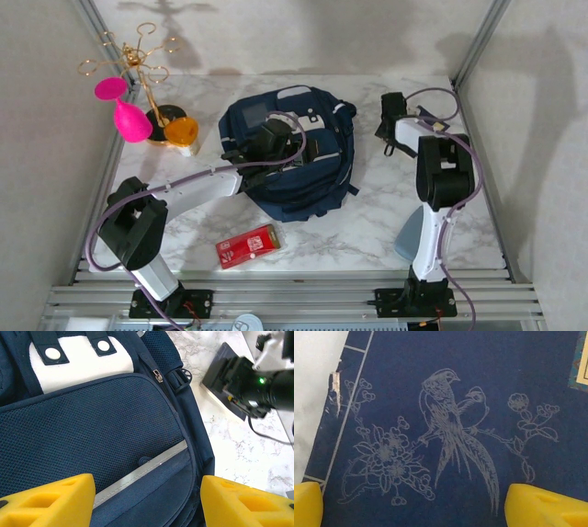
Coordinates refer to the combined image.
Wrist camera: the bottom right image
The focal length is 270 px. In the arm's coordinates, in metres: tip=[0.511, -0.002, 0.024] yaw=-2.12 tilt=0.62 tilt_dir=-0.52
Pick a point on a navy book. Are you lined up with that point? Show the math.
Navy book: pixel (469, 364)
Spot straight below the gripper: (415, 496)
Error right in the image ≈ 0.020 m
Error up in the image ≈ 0.049 m
Image right, in the arm's axes = (cos(yaw), sin(yaw)) = (cos(-2.12), sin(-2.12)) = (-0.522, -0.853)
Image up, in the arm's axes = (-sin(yaw), cos(yaw)) = (0.853, -0.522)
Move = error right × image right + error up × image up = 0.020 × (-0.522, -0.853) + 0.049 × (0.853, -0.522) = (0.031, -0.043) m
Target = tip + move = (0.511, -0.002) + (0.031, -0.043) = (0.542, -0.045) m
Length of the move = √(0.031² + (-0.043)²) = 0.053 m
Lined up (within 0.02 m)? 0.053 ≥ 0.02, so no
